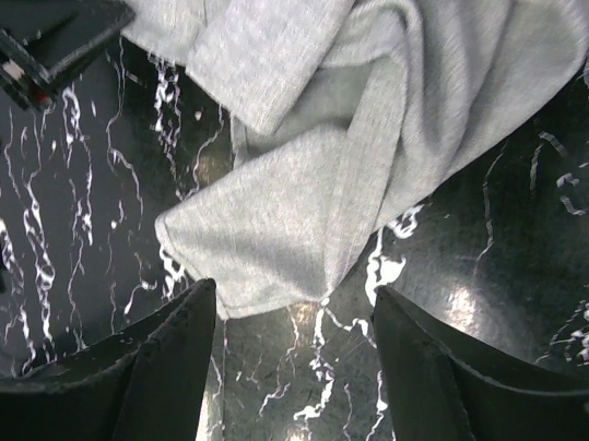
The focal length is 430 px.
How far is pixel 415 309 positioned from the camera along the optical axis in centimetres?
11.5

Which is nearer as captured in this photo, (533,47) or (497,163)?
(533,47)

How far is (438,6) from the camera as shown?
8.85 inches

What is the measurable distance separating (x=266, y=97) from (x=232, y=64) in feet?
0.095

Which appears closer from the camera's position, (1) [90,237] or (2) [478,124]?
(2) [478,124]

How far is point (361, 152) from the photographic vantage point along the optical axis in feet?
0.767

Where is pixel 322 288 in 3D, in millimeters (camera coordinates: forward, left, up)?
(277, -18, -44)

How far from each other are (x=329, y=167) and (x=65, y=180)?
0.832 ft

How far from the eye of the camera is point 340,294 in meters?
0.289

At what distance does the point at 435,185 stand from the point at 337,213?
6.1 cm

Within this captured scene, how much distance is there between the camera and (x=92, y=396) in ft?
0.199

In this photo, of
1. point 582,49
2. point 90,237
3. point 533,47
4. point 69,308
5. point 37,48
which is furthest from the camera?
point 69,308

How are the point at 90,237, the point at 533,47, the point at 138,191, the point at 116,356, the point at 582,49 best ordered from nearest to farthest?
the point at 116,356 → the point at 582,49 → the point at 533,47 → the point at 138,191 → the point at 90,237

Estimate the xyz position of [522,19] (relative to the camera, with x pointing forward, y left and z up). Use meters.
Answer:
(0.221, -0.117, 0.103)

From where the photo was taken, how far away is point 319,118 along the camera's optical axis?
0.894 ft

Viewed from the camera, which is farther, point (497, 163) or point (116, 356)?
point (497, 163)

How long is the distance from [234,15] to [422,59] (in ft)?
0.357

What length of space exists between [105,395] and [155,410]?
0.026 metres

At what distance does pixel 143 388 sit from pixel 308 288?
199 mm

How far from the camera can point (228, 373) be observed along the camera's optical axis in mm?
340

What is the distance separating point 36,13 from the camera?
0.875 feet

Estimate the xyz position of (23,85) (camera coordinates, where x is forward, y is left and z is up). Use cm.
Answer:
(25.6, 16.2, 8.1)

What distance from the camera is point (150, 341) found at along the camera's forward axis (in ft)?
0.299
